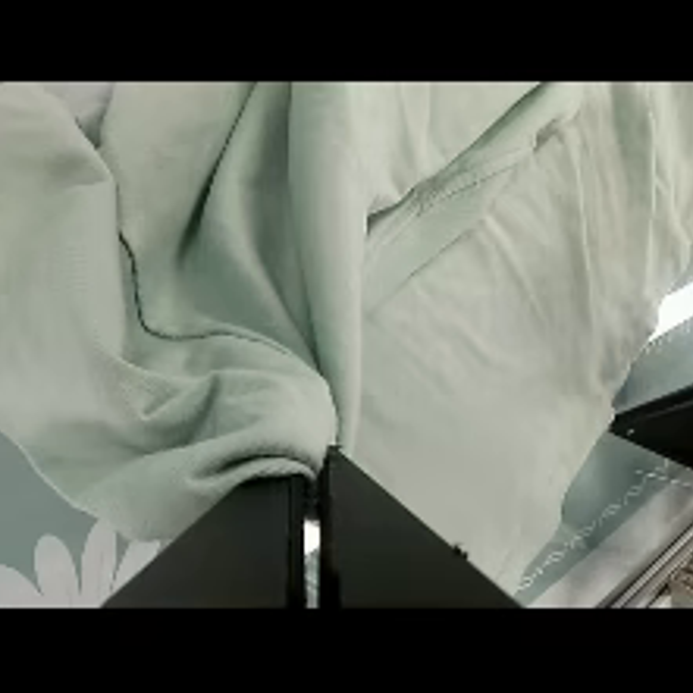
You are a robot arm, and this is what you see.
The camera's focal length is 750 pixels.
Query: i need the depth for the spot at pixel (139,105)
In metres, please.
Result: about 0.257m
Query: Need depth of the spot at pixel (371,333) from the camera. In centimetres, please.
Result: about 35.5cm
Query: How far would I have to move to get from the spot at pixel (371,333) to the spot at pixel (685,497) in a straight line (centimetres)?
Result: about 38.2cm
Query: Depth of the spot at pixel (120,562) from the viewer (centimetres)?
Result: about 28.8cm
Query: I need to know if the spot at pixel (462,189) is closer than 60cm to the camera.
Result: yes
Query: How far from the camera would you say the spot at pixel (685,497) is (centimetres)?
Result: about 60.7cm
